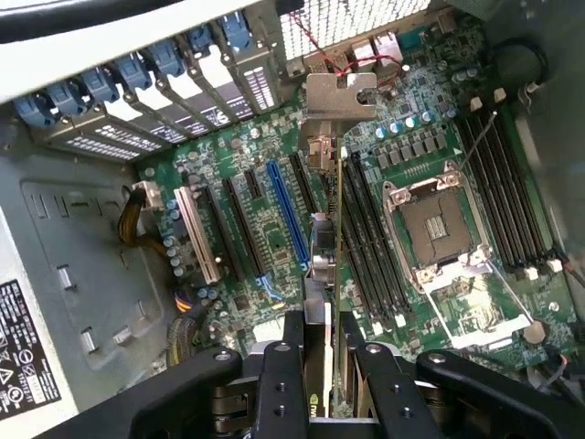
What distance separates pixel (438, 234) from the camera, in millimetres? Tell me briefly.
Approximately 309 mm.
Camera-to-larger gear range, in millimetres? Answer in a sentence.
I don't see any larger gear in this image.
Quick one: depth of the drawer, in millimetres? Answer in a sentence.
I don't see any drawer in this image.
How far off is pixel (578, 287) from whoever took this picture, in millimetres? Answer in a sentence.
Its depth is about 297 mm.
